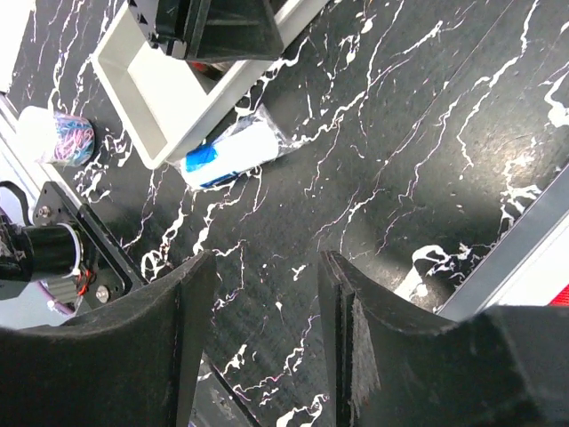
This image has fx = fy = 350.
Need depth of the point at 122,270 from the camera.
Estimated at 0.385 m.
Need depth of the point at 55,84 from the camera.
Estimated at 0.436 m.
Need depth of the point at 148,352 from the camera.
Estimated at 0.072 m.
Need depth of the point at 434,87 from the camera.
Estimated at 0.221 m.
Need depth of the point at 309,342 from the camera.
Estimated at 0.273 m.
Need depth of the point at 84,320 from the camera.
Estimated at 0.073 m.
